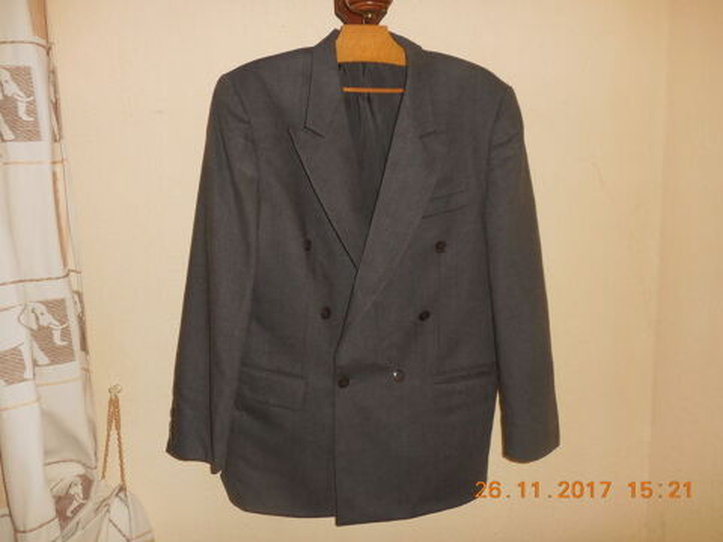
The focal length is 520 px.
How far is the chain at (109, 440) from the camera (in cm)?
97.0
